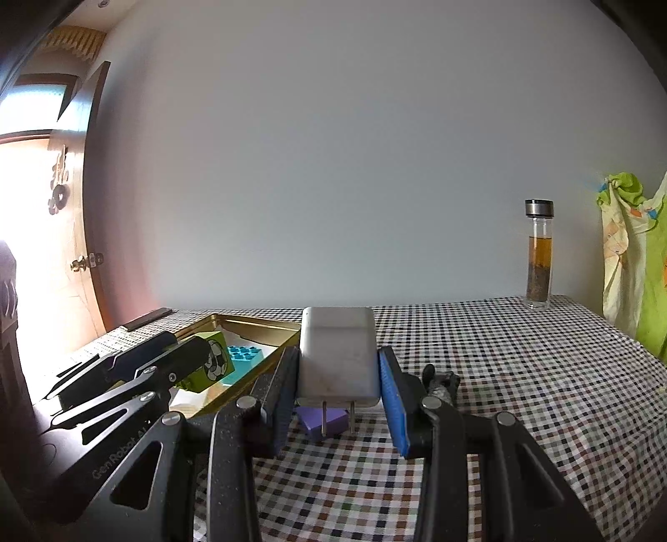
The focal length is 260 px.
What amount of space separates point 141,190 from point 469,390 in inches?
37.92

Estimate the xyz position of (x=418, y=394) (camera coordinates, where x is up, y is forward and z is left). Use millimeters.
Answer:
(-38, 81, -29)

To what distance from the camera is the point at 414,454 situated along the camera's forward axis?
0.202 feet

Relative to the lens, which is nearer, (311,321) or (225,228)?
(311,321)

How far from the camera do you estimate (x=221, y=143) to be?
51.9 centimetres

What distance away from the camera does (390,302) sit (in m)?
0.534

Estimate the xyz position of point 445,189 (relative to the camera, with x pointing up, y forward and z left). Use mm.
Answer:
(191, 449, -215)

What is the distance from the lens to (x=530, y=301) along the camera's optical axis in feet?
1.333

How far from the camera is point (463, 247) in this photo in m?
0.470

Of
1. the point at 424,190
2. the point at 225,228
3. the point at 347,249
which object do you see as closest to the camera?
the point at 424,190

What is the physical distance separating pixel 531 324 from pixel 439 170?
1.104 feet

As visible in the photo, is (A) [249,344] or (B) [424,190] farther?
(B) [424,190]

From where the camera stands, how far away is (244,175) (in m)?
0.529

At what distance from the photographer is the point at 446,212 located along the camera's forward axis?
1.509 feet

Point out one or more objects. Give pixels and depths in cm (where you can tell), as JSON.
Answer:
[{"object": "purple block", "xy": [336, 420], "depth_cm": 20.4}, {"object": "white plug charger", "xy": [339, 359], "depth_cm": 10.9}, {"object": "checked tablecloth", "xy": [521, 375], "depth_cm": 23.3}, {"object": "glass bottle", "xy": [539, 254]}]

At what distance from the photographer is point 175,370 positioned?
0.112m

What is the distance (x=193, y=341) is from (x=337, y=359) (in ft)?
0.292

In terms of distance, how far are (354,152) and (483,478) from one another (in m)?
0.530
